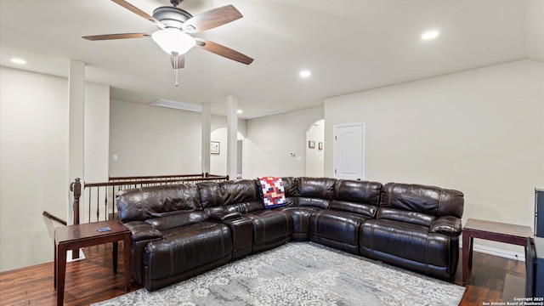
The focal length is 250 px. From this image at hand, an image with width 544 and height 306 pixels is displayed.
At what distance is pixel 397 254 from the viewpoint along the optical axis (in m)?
3.06

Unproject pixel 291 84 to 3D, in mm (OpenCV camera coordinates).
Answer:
(380, -1303, 4797)

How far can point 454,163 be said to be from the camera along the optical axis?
159 inches

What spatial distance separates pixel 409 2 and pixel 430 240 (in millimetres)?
2459

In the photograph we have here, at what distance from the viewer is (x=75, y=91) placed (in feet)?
12.2

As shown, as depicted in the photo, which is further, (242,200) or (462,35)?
(242,200)

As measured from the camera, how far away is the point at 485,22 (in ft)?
8.27

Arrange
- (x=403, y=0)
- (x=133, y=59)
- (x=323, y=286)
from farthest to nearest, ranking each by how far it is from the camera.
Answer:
(x=133, y=59)
(x=323, y=286)
(x=403, y=0)

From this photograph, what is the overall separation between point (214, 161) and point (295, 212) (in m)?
4.95

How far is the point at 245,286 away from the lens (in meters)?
2.59

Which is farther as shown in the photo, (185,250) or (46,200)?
(46,200)

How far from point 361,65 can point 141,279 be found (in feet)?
12.8

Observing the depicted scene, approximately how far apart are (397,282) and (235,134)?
13.1ft

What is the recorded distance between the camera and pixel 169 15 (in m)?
2.13

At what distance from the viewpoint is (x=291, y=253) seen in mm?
3498

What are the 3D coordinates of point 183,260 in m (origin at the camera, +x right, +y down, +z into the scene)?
(-0.92, 1.11, 2.60)

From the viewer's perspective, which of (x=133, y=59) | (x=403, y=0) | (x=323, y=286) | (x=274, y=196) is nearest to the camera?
(x=403, y=0)

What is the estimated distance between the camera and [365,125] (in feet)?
16.9

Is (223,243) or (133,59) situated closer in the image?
(223,243)

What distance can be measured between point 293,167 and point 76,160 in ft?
17.2

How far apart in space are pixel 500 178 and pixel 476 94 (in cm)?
129

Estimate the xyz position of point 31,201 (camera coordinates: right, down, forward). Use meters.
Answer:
(-4.08, 0.83, 4.27)

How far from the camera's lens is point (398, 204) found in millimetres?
3607
